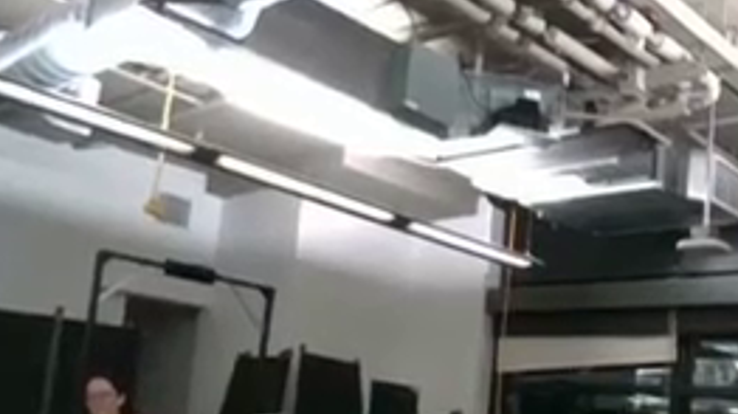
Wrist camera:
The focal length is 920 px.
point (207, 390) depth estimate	5257 mm.
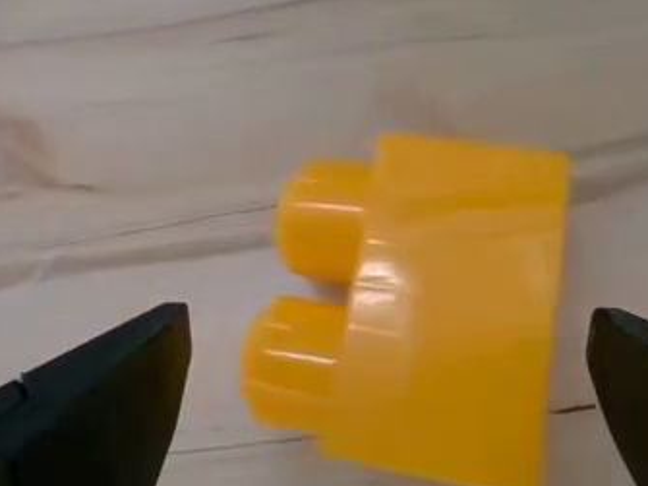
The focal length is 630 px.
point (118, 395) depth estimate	80 mm.
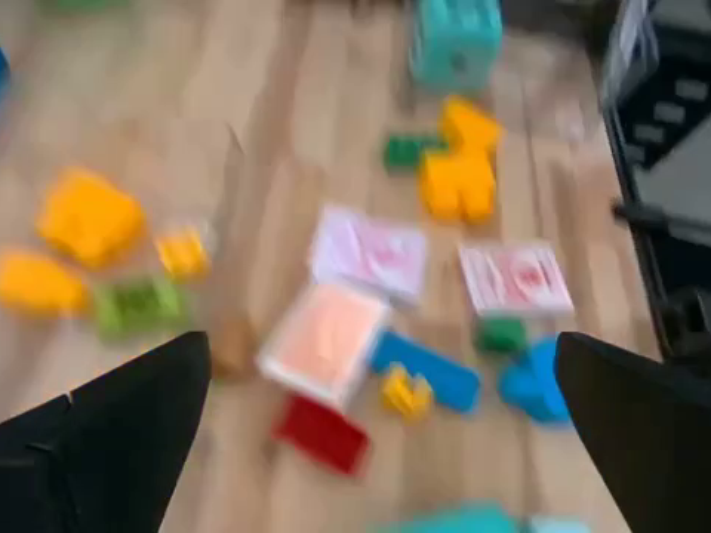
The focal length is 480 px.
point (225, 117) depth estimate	479 mm.
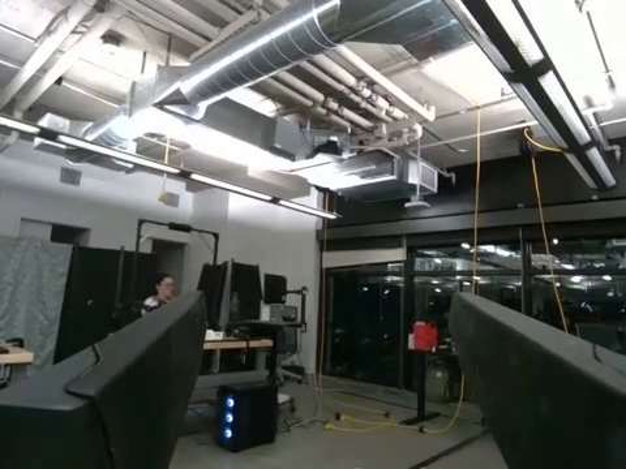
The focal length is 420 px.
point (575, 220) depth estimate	4220 mm.
